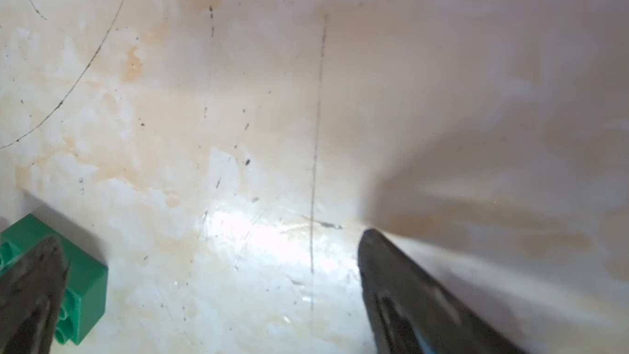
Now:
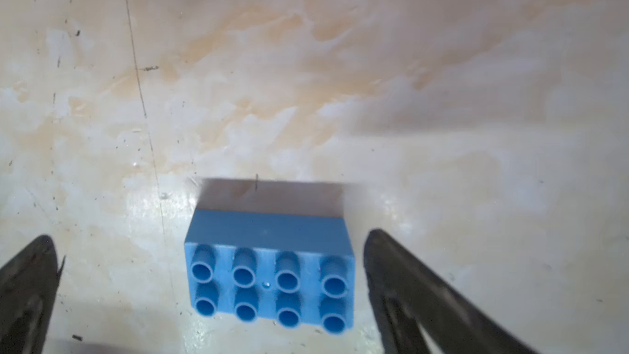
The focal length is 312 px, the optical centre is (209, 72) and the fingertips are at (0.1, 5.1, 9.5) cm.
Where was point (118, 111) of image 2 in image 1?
[278, 254]
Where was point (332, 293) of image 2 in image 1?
out of view
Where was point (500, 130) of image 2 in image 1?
out of view
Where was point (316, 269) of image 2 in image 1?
out of view
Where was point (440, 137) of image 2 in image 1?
out of view
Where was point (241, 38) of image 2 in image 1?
[475, 234]
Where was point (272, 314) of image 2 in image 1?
out of view
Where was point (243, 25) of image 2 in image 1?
[482, 220]
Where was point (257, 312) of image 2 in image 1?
out of view
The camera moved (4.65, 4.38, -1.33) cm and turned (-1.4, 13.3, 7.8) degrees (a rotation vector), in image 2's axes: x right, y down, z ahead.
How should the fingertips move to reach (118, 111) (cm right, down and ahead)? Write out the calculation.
Same point in image 1: (278, 254)
Lens distortion: small
With the camera's turn undone = (278, 254) rotated by (1.4, -13.3, -7.8) degrees = (227, 233)
Parallax in y = 233 - 111 = 122 px
Pixels from centre = 233 - 72 = 161 px
Depth = (focal length * move down - pixels from centre * move ahead) / parallax = (312 * 4.38 - 161 * (-1.33)) / 122 = (1366.56 - (-214.13)) / 122 = 1580.69 / 122 = 13.0 cm
Right of the camera = (x - centre x) * depth / focal length = (118 - 209) * 13.0 / 312 = -3.8 cm
Down from the camera = (y - centre y) * depth / focal length = (111 - 72) * 13.0 / 312 = 1.6 cm
Offset = (right, down, depth) - fingertips = (-3.8, 1.6, 13.0) - (0.1, 5.1, 9.5) = (-3.9, -3.5, 3.5) cm
Is that point where the fingertips would close? no
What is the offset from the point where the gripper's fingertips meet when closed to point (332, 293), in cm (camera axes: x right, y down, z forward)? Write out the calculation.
Same point in image 1: out of view, so can't triangulate
Depth ~ 11.1 cm
Right of the camera ~ 4.4 cm
Down from the camera ~ 7.4 cm
Offset = (right, down, depth) - fingertips = (4.4, 7.4, 11.1) - (0.1, 5.1, 9.5) = (4.3, 2.3, 1.6) cm
Is that point where the fingertips would close? no
